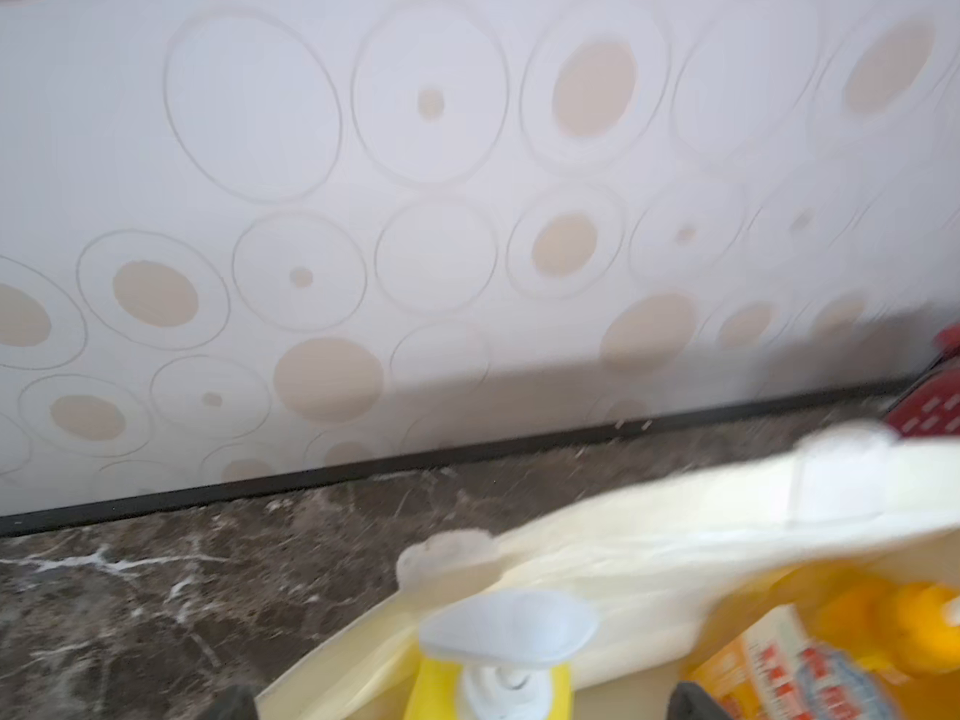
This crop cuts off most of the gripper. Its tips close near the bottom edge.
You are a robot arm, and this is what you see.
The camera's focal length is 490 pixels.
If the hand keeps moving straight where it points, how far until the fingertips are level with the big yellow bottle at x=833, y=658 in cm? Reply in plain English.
Roughly 10.6 cm.
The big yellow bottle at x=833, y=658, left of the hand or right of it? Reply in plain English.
right
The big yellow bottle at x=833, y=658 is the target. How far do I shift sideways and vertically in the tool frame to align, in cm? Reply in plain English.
The gripper should go 18.4 cm to the right and 11.4 cm down.
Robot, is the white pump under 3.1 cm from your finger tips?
No
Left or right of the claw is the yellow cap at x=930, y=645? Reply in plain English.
That's right.
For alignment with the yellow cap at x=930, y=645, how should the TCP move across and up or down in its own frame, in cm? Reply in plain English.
To line the gripper up with the yellow cap at x=930, y=645 in its own frame, it should move 20.6 cm to the right and 8.6 cm down.
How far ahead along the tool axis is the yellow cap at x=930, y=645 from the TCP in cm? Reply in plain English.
That'd be 8.9 cm.
